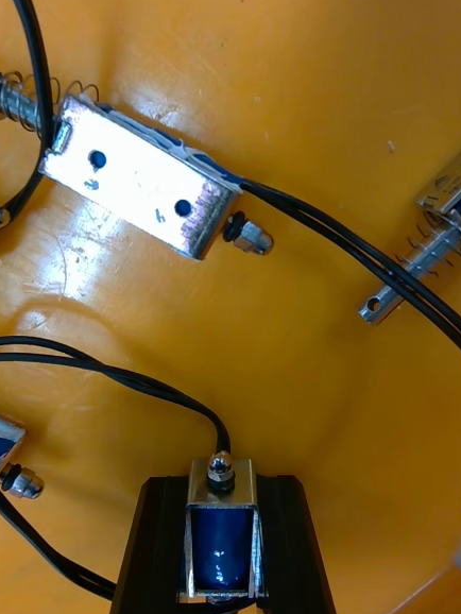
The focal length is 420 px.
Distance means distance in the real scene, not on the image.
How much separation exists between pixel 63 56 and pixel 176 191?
0.036 metres

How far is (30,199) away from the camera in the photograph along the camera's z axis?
0.083 meters

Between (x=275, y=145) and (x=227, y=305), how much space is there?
0.033 m

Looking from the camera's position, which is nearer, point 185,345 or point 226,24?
point 226,24

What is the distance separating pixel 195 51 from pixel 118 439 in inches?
3.36

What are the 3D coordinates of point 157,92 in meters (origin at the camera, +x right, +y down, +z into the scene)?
(-0.013, -0.039, 0.075)

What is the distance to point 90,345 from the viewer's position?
0.305 feet

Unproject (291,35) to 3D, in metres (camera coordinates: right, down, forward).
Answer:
(0.011, -0.048, 0.071)

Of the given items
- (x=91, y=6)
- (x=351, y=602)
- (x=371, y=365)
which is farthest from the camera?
(x=351, y=602)

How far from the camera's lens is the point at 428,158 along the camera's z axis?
0.077 meters

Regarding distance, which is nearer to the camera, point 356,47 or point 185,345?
point 356,47

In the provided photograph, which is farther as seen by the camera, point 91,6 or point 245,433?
point 245,433

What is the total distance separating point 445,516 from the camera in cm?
10.3

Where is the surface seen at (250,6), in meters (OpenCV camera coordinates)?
(0.003, -0.052, 0.070)

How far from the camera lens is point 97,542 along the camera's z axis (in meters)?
0.112

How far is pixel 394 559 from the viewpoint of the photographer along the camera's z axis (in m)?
0.108

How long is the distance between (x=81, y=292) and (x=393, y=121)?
0.070 metres

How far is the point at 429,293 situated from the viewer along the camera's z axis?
7.3 cm

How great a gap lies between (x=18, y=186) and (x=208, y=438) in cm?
6.9

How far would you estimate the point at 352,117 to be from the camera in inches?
2.94

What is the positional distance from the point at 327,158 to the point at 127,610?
85 millimetres

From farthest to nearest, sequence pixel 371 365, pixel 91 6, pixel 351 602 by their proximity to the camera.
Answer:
pixel 351 602 → pixel 371 365 → pixel 91 6

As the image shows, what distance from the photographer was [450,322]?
7.0cm
